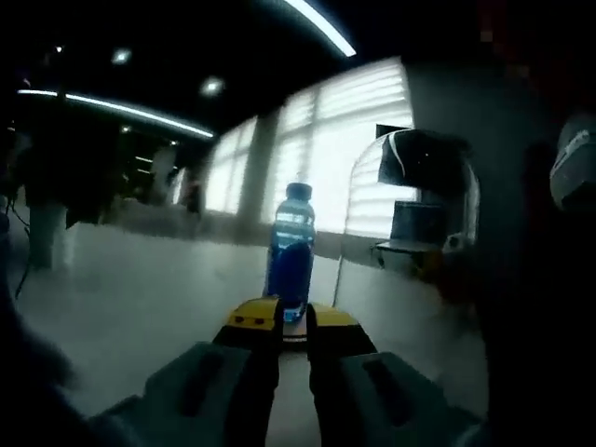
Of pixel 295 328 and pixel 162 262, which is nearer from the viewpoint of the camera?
pixel 295 328

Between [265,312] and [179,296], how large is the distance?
13.40 inches

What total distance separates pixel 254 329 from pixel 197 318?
26.1cm

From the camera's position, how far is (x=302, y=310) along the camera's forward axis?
0.927 ft

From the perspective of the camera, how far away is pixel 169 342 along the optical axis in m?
0.168

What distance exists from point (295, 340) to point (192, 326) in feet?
0.513

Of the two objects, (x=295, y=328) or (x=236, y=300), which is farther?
(x=236, y=300)

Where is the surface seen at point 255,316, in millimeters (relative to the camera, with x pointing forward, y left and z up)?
(87, 24, -49)

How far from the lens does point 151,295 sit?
10.60 inches

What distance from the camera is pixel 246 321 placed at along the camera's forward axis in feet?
0.268

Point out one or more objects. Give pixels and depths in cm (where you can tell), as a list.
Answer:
- blue bottle [291,251]: 27.1 cm
- white table [141,307]

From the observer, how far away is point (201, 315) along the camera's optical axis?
0.271 metres

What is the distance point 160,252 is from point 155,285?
1.232ft

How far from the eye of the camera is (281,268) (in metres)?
0.274

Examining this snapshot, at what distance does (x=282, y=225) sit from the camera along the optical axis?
0.275 m

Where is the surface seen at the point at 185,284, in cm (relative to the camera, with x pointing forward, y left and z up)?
(38.9, 28.2, -16.3)

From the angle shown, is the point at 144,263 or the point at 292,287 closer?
the point at 292,287

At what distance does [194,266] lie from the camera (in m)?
0.560
